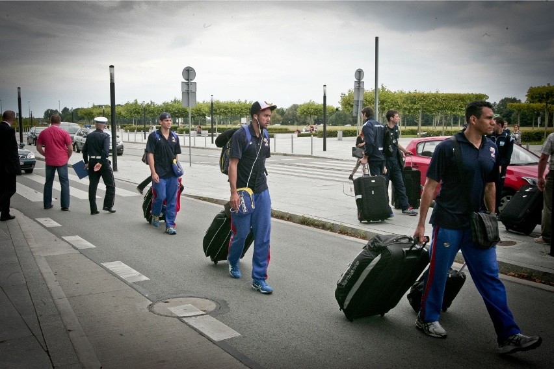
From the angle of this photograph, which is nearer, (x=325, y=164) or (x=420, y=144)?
(x=420, y=144)

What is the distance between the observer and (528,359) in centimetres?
396

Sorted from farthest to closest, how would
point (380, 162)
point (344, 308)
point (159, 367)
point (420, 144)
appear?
point (420, 144)
point (380, 162)
point (344, 308)
point (159, 367)

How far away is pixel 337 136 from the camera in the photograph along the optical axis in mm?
54750

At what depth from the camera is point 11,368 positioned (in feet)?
11.9

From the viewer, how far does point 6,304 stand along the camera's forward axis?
4984 millimetres

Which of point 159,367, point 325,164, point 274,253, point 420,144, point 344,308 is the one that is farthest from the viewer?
point 325,164

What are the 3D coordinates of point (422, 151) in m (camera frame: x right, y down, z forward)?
(3.19, -0.72, 11.90)

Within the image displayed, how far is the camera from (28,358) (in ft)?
12.5

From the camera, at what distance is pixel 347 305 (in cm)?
462

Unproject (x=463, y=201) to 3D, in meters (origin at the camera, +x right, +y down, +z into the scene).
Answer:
(1.46, 0.13, 4.21)

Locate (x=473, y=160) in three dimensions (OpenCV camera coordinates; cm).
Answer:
(152, -19, 421)

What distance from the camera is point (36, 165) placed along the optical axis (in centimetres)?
2330

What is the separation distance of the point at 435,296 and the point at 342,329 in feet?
2.66

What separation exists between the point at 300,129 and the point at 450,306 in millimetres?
69338

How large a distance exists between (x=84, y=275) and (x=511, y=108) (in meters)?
47.1

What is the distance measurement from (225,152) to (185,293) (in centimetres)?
153

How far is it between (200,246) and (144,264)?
1.17 meters

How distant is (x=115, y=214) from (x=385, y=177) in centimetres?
522

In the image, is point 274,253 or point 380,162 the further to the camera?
point 380,162

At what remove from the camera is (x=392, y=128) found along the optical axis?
9883mm

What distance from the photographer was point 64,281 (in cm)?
589
